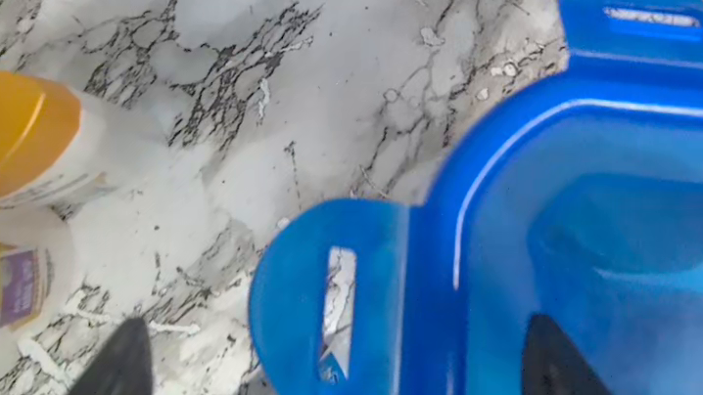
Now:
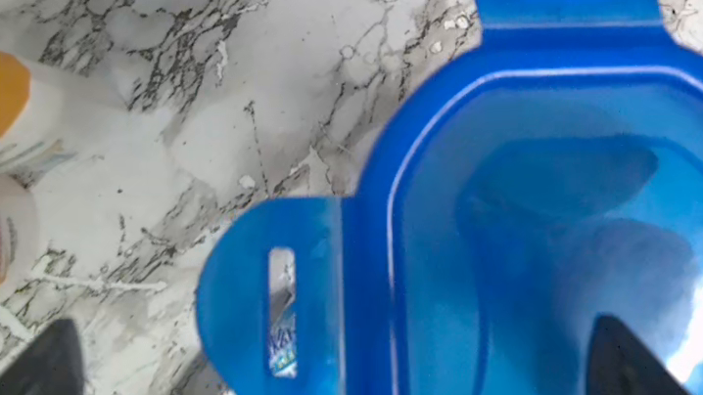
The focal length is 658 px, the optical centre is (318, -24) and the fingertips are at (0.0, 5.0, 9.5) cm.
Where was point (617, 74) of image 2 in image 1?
out of view
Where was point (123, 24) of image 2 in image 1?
[167, 58]
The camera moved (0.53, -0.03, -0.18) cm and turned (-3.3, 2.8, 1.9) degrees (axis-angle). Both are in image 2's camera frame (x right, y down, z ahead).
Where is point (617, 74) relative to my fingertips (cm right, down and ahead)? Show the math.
Same point in image 1: out of view, so can't triangulate
Depth: about 10.7 cm
Right of the camera = (x - centre x) * depth / focal length = (617 - 318) * 10.7 / 658 = 4.9 cm
Down from the camera = (y - centre y) * depth / focal length = (74 - (-24)) * 10.7 / 658 = 1.6 cm
From the fingertips = (right, down, depth) - fingertips = (4.9, 1.6, 10.7) - (0.0, 5.0, 9.5) = (4.9, -3.4, 1.2) cm
Between the fingers? no
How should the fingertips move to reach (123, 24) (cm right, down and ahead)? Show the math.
Same point in image 1: (167, 58)
Lens distortion: small
Without the rotation = (167, 58) rotated by (3.3, -2.8, -1.9) degrees = (136, 26)
Shift in x = 136 - 123 = 13 px
Pixels from centre = 136 - 318 = -182 px
Depth = (focal length * move right - pixels from centre * move ahead) / shift = (658 * 0.53 - (-182) * (-0.18)) / 13 = (348.74 - 32.76) / 13 = 315.98 / 13 = 24.3 cm
Right of the camera = (x - centre x) * depth / focal length = (123 - 318) * 24.3 / 658 = -7.2 cm
Down from the camera = (y - centre y) * depth / focal length = (24 - (-24)) * 24.3 / 658 = 1.8 cm
From the fingertips = (right, down, depth) - fingertips = (-7.2, 1.8, 24.3) - (0.0, 5.0, 9.5) = (-7.2, -3.2, 14.8) cm
Between the fingers? no
